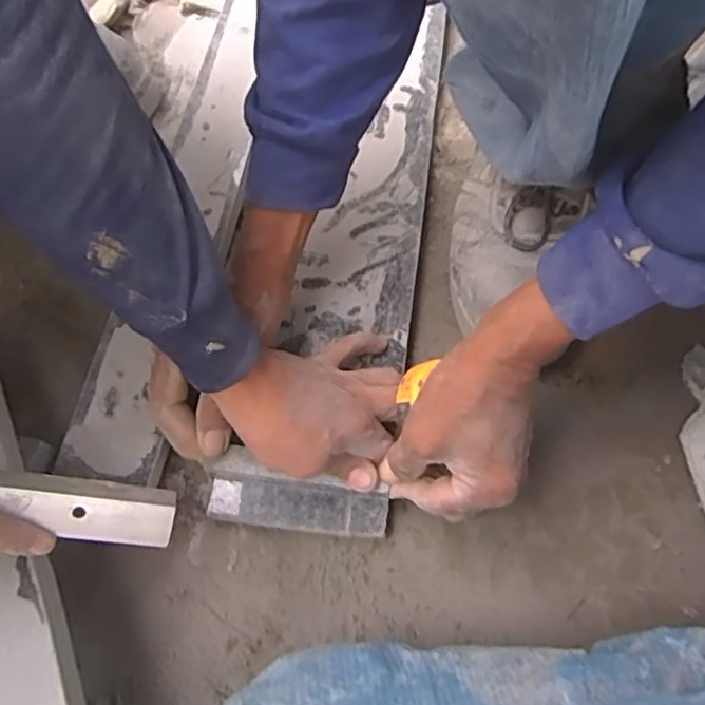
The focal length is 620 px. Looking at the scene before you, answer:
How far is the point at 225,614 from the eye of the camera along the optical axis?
0.411 meters

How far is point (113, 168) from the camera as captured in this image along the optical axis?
28.3cm

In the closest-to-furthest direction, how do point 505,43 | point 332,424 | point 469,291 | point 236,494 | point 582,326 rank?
point 505,43 → point 582,326 → point 332,424 → point 236,494 → point 469,291

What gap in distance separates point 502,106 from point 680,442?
0.867 ft

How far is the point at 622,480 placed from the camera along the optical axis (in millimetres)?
443

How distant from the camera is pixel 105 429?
450mm

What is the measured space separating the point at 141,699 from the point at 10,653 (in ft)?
0.284

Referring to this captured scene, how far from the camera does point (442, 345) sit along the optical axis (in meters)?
0.491

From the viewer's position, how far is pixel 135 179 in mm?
292

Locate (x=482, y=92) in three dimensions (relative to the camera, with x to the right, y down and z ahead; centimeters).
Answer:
(8.8, -17.5, 42.0)

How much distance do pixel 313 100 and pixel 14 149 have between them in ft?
0.584

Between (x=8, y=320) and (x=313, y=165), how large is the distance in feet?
0.972

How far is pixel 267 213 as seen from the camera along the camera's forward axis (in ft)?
1.358

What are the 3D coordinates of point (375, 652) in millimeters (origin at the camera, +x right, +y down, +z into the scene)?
(12, 156, 324)

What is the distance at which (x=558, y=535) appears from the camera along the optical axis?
16.87 inches

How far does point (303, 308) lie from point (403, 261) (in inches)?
3.52

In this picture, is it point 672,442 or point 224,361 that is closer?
point 224,361

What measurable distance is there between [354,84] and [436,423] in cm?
21.4

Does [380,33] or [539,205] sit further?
[539,205]

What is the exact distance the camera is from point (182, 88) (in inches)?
23.83

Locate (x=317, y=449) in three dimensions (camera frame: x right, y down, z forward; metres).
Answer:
(-0.021, 0.056, 0.364)

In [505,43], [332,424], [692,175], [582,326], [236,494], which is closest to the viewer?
[505,43]

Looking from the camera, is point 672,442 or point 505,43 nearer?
point 505,43
